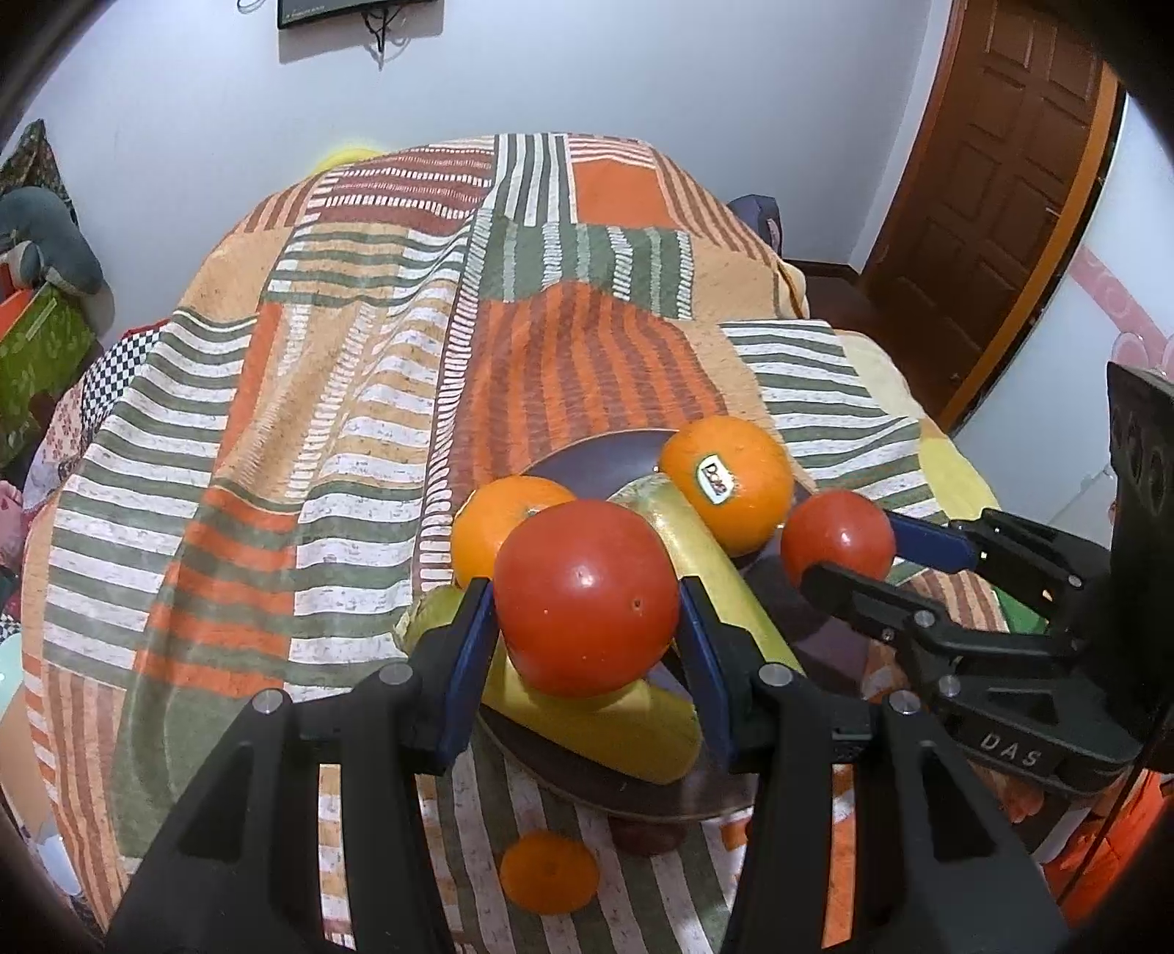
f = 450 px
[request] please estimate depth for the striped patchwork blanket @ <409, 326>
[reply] 27.2 centimeters
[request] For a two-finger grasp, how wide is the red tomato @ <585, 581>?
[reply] 4.2 centimeters
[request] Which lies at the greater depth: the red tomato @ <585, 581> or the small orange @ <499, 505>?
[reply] the small orange
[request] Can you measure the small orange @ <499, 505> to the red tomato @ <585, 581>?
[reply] 8.6 centimeters
